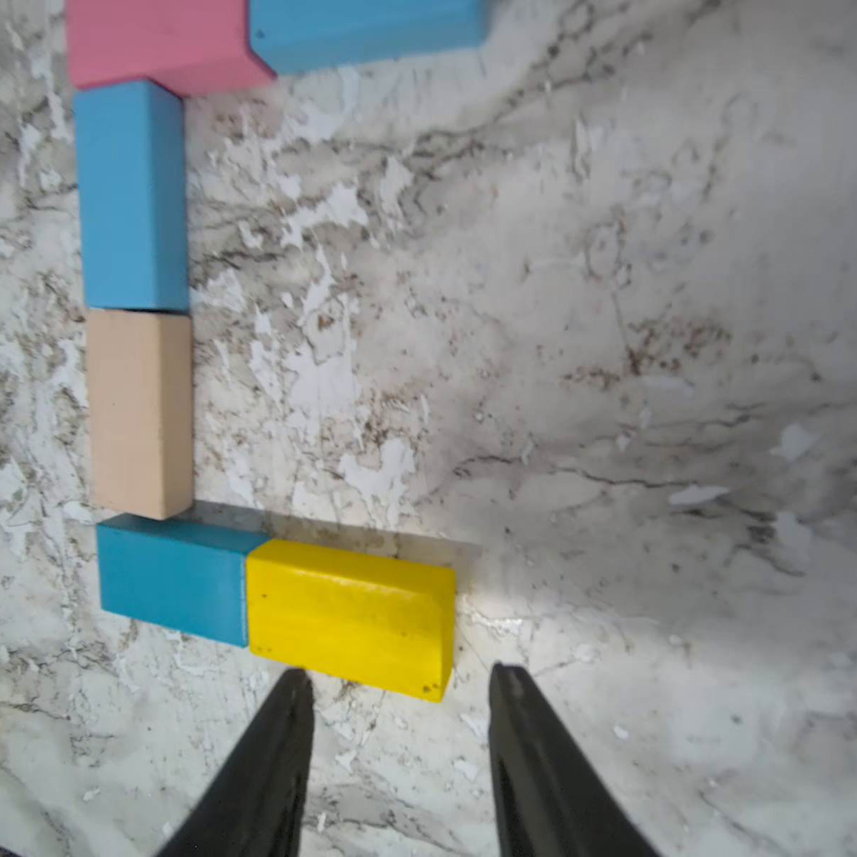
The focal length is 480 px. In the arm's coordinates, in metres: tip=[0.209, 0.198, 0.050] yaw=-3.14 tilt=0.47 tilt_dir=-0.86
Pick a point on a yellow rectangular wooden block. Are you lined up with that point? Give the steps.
Yellow rectangular wooden block: pixel (351, 616)
Going straight down, the gripper lands at: (430, 621)
Error right in the picture ≈ -0.022 m
Error up in the picture ≈ -0.003 m
Picture right, in the arm's axes = (cos(yaw), sin(yaw)) = (cos(-3.14), sin(-3.14)) = (-1.000, -0.002)
Picture up, in the arm's axes = (-sin(yaw), cos(yaw)) = (0.002, -1.000)
Move = error right × picture right + error up × picture up = -0.022 × (-1.000, -0.002) + (-0.003) × (0.002, -1.000) = (0.022, 0.003) m
New position = tip + move = (0.209, 0.198) + (0.022, 0.003) = (0.231, 0.201) m
Distance to move = √(0.022² + 0.003²) = 0.022 m
Lined up (within 0.02 m)? 0.022 ≥ 0.02, so no
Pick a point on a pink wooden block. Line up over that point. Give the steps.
Pink wooden block: pixel (161, 41)
Going straight down, the gripper lands at: (430, 621)
Error right in the picture ≈ -0.074 m
Error up in the picture ≈ 0.140 m
Picture right, in the arm's axes = (cos(yaw), sin(yaw)) = (cos(-3.14), sin(-3.14)) = (-1.000, -0.002)
Picture up, in the arm's axes = (-sin(yaw), cos(yaw)) = (0.002, -1.000)
Move = error right × picture right + error up × picture up = -0.074 × (-1.000, -0.002) + 0.140 × (0.002, -1.000) = (0.074, -0.140) m
New position = tip + move = (0.209, 0.198) + (0.074, -0.140) = (0.283, 0.058) m
Distance to move = √(0.074² + (-0.140)²) = 0.158 m
Lined up to begin with (within 0.02 m)? 0.158 ≥ 0.02, so no
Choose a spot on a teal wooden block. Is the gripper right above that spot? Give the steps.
Teal wooden block: pixel (176, 578)
Going straight down, the gripper lands at: (430, 621)
Error right in the picture ≈ -0.082 m
Error up in the picture ≈ -0.002 m
Picture right, in the arm's axes = (cos(yaw), sin(yaw)) = (cos(-3.14), sin(-3.14)) = (-1.000, -0.002)
Picture up, in the arm's axes = (-sin(yaw), cos(yaw)) = (0.002, -1.000)
Move = error right × picture right + error up × picture up = -0.082 × (-1.000, -0.002) + (-0.002) × (0.002, -1.000) = (0.082, 0.002) m
New position = tip + move = (0.209, 0.198) + (0.082, 0.002) = (0.291, 0.200) m
Distance to move = √(0.082² + 0.002²) = 0.082 m
Lined up (within 0.02 m)? 0.082 ≥ 0.02, so no
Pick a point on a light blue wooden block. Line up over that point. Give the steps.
Light blue wooden block: pixel (133, 197)
Going straight down, the gripper lands at: (430, 621)
Error right in the picture ≈ -0.089 m
Error up in the picture ≈ 0.105 m
Picture right, in the arm's axes = (cos(yaw), sin(yaw)) = (cos(-3.14), sin(-3.14)) = (-1.000, -0.002)
Picture up, in the arm's axes = (-sin(yaw), cos(yaw)) = (0.002, -1.000)
Move = error right × picture right + error up × picture up = -0.089 × (-1.000, -0.002) + 0.105 × (0.002, -1.000) = (0.089, -0.105) m
New position = tip + move = (0.209, 0.198) + (0.089, -0.105) = (0.298, 0.093) m
Distance to move = √(0.089² + (-0.105)²) = 0.138 m
Lined up to begin with (within 0.02 m)? 0.138 ≥ 0.02, so no
